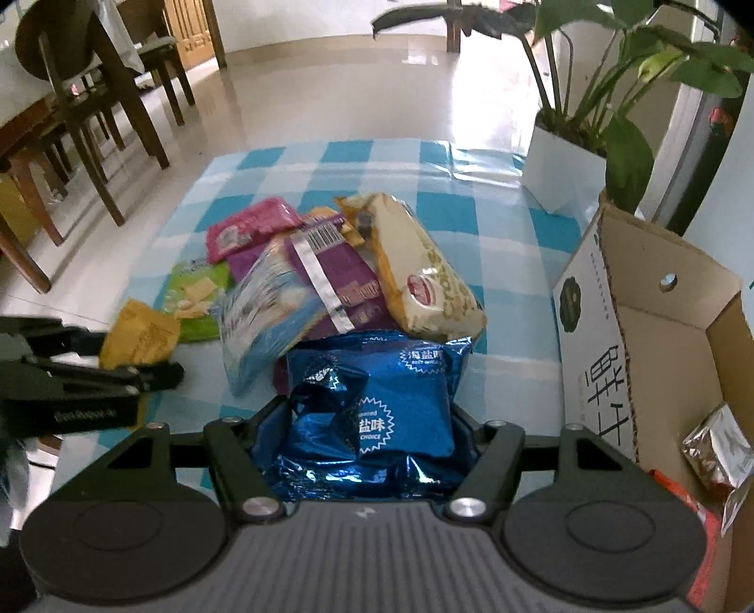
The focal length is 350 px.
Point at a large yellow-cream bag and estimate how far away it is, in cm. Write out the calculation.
Pixel: (424, 274)
Endpoints: (383, 290), (438, 248)
Size in the image = √((438 − 383)² + (290 − 248)²) = 69 px
Actual size ≈ 3.9 cm
Distance from the camera = focal length × actual size / size in the image = 350 × 3.9 / 69 = 19.8 cm
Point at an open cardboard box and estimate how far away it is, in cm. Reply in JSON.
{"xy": [660, 349], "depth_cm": 20.6}
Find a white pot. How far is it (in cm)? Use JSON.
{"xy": [561, 175], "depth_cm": 26.0}
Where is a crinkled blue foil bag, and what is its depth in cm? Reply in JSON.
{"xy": [377, 415], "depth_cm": 11.5}
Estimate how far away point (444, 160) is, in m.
0.348
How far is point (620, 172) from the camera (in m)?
0.158
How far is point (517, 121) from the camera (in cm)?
110.6
